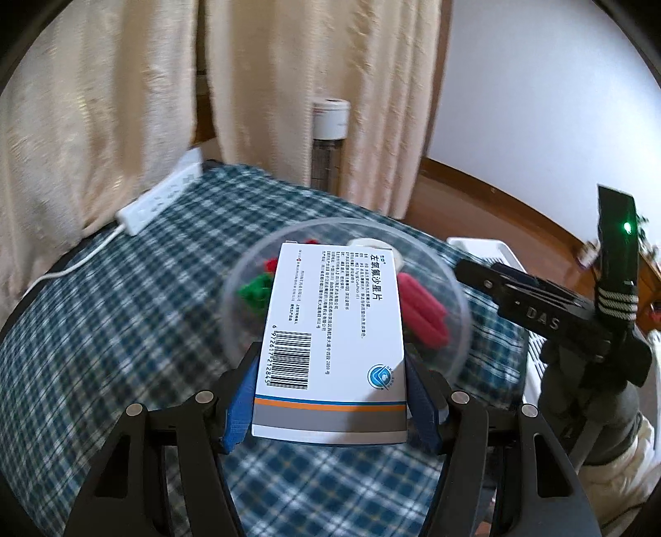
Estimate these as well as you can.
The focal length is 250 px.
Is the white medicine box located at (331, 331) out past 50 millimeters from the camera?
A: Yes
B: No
A
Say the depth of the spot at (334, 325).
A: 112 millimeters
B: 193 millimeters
A
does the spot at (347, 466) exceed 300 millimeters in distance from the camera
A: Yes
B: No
B
